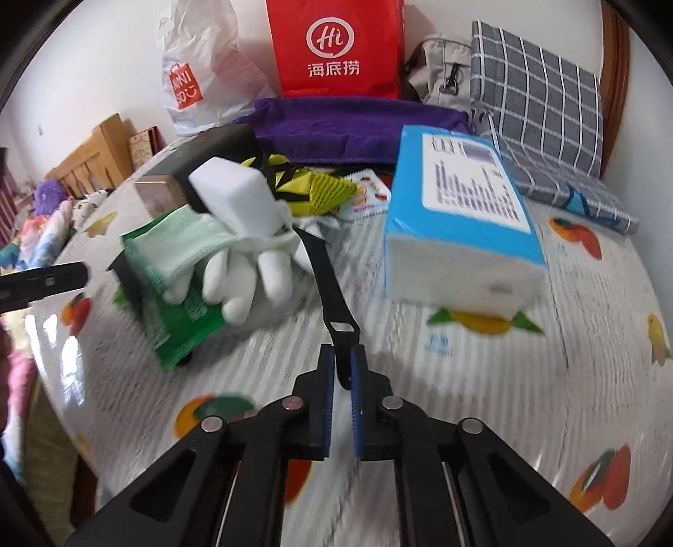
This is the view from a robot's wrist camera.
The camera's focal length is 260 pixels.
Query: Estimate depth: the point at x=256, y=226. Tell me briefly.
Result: Maybe 15.7 centimeters.
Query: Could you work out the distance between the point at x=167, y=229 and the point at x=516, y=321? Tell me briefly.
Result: Around 24.7 centimeters, point to point.
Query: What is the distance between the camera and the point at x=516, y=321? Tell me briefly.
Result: 14.3 centimeters from the camera.
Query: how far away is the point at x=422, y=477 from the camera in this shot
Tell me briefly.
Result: Approximately 4.5 centimeters.
